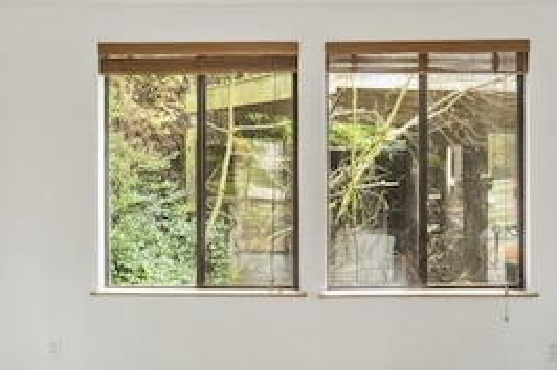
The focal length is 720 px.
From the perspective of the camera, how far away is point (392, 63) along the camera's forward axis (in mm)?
4181

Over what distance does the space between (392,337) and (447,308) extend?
35cm

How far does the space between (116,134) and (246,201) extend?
882 millimetres

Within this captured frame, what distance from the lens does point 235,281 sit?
4317mm

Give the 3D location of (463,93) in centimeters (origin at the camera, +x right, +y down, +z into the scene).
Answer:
(109, -54, 421)

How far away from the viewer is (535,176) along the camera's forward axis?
410 cm

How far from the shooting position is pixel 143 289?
4285 mm

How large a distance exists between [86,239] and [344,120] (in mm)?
1663

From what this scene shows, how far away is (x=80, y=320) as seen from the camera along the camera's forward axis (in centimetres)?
423

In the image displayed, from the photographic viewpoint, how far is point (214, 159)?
4.33 m

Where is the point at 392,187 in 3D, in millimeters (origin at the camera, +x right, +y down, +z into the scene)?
(677, 10, 4256)

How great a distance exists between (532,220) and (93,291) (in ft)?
8.44

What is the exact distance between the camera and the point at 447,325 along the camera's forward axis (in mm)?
4122

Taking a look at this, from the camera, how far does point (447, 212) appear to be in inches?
167

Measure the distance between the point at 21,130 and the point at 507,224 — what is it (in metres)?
2.90

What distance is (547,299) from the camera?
410 cm

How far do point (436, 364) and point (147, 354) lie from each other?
1.66m

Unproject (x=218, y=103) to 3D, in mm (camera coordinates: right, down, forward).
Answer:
(-355, -490, 4303)
